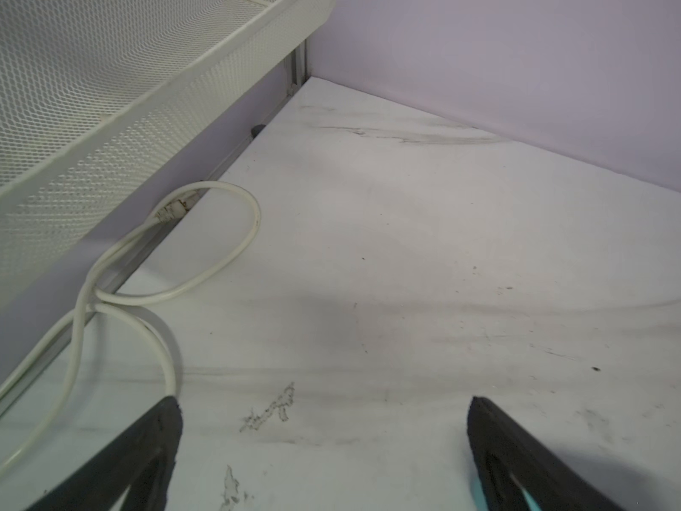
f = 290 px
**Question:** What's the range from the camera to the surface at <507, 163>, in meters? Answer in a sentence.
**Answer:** The surface at <507, 163> sits 0.382 m from the camera.

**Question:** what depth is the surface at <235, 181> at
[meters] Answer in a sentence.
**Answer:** The camera is separated from the surface at <235, 181> by 0.336 m.

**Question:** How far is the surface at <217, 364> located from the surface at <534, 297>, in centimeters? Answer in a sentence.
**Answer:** A string stretched from the surface at <217, 364> to the surface at <534, 297> would measure 29.6 cm.

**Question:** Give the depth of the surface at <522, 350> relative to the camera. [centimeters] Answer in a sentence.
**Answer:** The surface at <522, 350> sits 25.8 cm from the camera.

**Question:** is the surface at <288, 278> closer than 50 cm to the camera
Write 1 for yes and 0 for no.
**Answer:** 1

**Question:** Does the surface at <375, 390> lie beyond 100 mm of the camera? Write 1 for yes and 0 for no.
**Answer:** 1

